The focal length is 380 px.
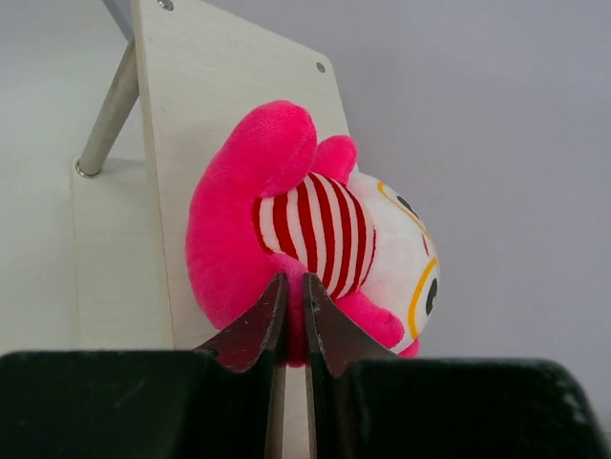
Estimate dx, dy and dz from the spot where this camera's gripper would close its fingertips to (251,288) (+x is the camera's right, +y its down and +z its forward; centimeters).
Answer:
(-1.7, 0.1, -0.5)

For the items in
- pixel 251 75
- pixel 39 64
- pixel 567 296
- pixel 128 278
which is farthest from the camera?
pixel 39 64

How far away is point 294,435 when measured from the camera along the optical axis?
0.232m

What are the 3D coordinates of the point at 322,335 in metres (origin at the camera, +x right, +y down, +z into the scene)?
(0.004, 0.024, 0.088)

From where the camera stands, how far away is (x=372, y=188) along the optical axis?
198mm

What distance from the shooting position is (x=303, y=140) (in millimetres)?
147

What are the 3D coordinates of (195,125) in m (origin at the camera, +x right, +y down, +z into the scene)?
(-0.076, -0.074, 0.257)

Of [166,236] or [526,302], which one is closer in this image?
[166,236]

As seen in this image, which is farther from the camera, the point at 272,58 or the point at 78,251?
the point at 78,251

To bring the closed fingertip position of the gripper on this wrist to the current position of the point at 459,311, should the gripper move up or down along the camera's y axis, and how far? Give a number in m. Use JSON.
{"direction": "down", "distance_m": 0.088}

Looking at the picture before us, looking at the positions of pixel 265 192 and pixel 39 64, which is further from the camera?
pixel 39 64

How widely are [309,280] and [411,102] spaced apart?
14.29 inches

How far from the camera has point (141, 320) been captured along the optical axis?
46.7 cm

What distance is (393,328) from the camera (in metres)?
0.171

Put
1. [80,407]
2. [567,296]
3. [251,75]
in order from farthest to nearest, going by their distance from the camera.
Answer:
[567,296] → [251,75] → [80,407]

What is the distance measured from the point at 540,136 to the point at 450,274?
204 mm

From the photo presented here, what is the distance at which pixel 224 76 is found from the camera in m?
0.289

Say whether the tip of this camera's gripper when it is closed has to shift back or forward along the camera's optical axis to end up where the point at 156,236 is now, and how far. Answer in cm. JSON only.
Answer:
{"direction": "forward", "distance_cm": 7.4}

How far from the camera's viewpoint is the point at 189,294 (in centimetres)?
21.7

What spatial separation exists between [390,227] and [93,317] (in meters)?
0.395

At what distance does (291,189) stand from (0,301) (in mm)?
452

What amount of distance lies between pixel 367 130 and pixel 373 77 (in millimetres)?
64

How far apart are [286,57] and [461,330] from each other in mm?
420

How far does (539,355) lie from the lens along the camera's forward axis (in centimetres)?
46.7

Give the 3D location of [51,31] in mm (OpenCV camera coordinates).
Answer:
(-391, -309, 568)

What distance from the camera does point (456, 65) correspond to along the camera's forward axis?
38.7 centimetres

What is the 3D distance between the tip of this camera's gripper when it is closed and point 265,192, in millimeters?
38
